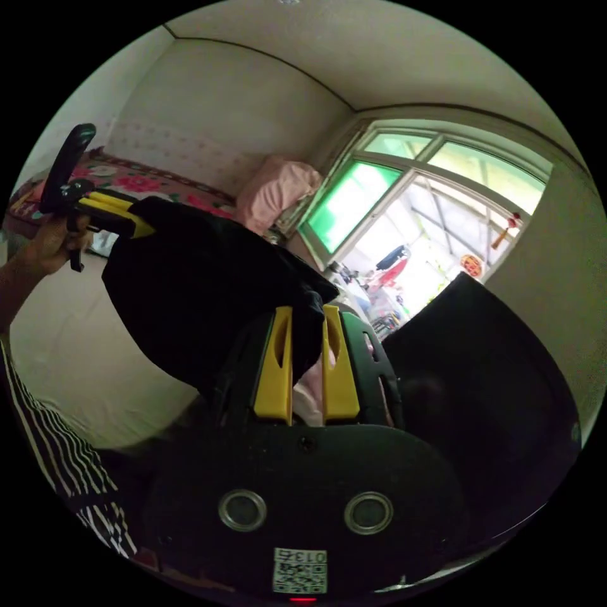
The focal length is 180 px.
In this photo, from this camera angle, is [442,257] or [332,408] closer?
[332,408]

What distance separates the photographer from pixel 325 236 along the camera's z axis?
1.740 meters

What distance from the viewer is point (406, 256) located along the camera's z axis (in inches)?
140.27

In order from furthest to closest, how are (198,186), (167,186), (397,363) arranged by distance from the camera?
(198,186) → (167,186) → (397,363)

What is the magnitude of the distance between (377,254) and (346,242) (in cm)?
263.5

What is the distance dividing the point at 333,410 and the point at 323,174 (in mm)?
2278

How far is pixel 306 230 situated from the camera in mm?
1873

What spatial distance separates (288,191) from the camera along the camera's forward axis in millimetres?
1605

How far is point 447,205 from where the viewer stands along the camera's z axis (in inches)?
80.42

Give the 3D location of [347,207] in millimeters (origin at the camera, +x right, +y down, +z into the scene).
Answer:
(439, -1075, 1661)

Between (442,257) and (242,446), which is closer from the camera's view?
(242,446)

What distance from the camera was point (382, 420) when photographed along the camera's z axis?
55mm

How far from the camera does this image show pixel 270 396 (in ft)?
0.213

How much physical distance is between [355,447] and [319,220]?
2.165 metres

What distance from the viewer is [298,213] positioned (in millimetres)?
1808

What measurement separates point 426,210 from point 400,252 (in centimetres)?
110.6

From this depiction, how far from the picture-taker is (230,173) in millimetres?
1920

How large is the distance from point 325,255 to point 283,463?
5.182 feet

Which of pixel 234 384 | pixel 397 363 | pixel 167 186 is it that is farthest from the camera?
pixel 167 186

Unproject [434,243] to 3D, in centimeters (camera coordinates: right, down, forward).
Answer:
(295.3, -149.8, 326.3)

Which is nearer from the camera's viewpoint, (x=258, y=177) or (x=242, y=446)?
(x=242, y=446)

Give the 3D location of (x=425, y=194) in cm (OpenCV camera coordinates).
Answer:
(213.8, -205.0, 234.2)

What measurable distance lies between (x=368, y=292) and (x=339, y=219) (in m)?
2.634
